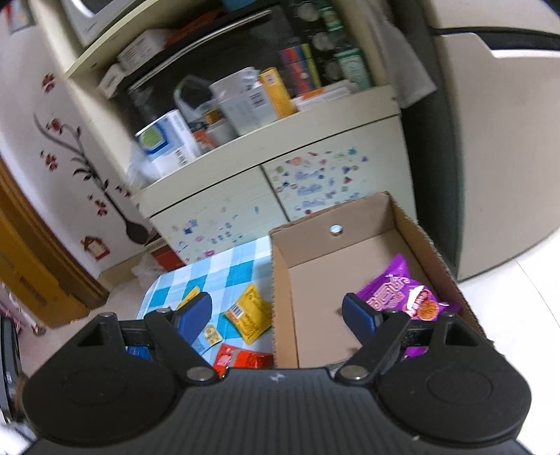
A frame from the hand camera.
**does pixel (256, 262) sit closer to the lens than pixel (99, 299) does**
Yep.

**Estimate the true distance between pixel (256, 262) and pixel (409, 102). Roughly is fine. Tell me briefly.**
Estimated: 419 millimetres.

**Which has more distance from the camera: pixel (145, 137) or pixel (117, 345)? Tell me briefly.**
Pixel (145, 137) is more distant.

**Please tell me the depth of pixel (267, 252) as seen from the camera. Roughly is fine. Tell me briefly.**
That's 495 millimetres.

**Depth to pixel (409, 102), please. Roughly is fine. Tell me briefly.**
That's 390 millimetres.

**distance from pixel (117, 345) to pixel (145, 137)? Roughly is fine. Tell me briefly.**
About 479 millimetres.

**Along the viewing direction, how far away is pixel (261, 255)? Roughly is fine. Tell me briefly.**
Close to 496 millimetres.

